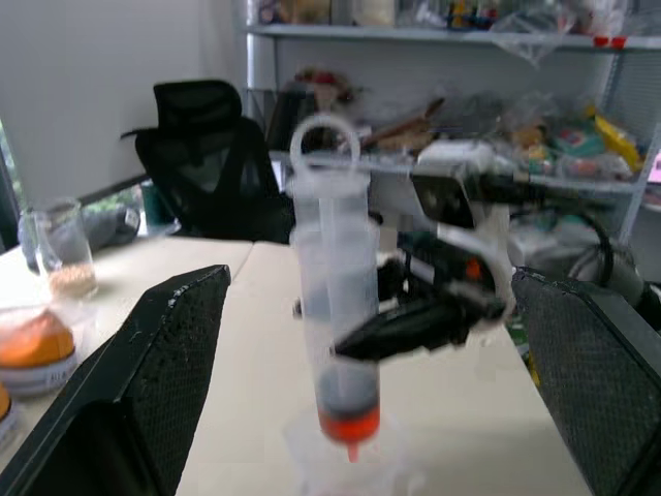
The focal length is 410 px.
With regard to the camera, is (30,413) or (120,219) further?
(120,219)

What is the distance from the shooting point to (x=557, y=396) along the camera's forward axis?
80mm

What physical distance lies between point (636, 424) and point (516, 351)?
1.513 feet

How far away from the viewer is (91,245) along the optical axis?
0.647m

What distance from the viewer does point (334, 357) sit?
220 mm

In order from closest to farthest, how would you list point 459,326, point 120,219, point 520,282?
point 520,282, point 459,326, point 120,219

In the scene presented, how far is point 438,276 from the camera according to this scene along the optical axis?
23.0cm

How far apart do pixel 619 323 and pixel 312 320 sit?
0.165 meters

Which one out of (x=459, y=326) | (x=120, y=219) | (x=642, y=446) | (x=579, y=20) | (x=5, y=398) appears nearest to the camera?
(x=642, y=446)

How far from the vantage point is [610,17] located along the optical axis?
1229mm

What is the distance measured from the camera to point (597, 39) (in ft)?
4.116

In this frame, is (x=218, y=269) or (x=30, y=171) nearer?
(x=218, y=269)

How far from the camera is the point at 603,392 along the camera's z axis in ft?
0.222

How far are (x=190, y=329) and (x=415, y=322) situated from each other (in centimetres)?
15.3

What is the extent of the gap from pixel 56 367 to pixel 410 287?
1.122 ft

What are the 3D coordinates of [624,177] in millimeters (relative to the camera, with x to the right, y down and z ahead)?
(1031, -262, 1422)

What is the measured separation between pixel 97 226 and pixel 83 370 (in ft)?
2.258

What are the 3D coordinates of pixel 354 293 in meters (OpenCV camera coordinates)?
(0.011, 0.022, 0.205)

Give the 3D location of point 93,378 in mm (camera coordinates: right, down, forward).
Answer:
(-36, 19, 60)

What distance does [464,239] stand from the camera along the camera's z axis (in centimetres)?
24.9

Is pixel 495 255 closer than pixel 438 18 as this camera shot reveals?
Yes

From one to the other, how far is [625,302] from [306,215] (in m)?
0.150

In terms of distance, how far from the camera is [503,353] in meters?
0.477
